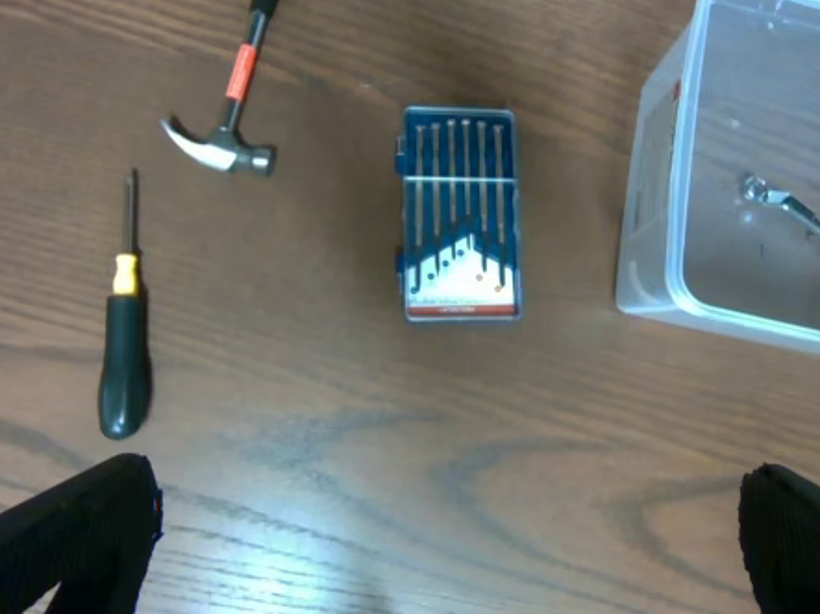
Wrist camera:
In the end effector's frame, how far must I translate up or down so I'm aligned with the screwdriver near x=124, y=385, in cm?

In the gripper's frame, the vertical correction needed to align with the screwdriver near x=124, y=385 is 11.7cm down.

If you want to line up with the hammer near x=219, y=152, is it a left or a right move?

The lateral correction needed for the hammer near x=219, y=152 is to the left.

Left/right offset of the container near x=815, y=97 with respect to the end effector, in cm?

The horizontal offset in the image from the tool tip to the container near x=815, y=97 is 25.8cm to the right.

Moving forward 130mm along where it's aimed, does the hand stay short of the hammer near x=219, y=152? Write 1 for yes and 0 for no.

1

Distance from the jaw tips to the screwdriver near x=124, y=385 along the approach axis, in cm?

Along the tool axis, the screwdriver near x=124, y=385 sits beyond the tool tip by 19.0cm.

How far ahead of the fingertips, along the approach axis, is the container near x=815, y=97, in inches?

Counting only the direction the gripper points, the container near x=815, y=97 is ahead of the jaw tips by 14.5in.

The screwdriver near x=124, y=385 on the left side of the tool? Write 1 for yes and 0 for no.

1

